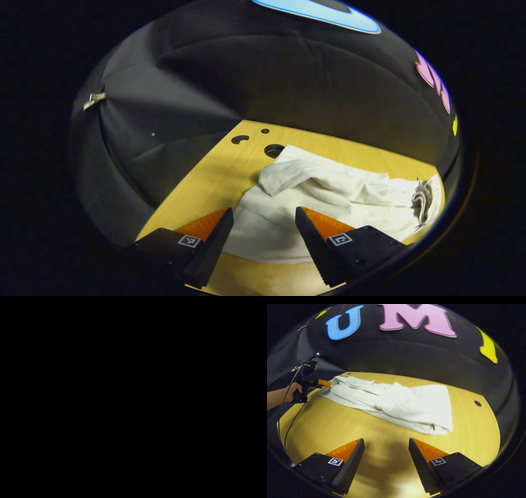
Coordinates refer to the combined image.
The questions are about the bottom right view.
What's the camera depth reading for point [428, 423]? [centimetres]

Maybe 24.9 cm.

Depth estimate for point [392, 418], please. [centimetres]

Close to 27.2 cm.

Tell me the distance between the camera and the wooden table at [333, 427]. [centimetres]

The wooden table at [333, 427] sits about 22.3 cm away.

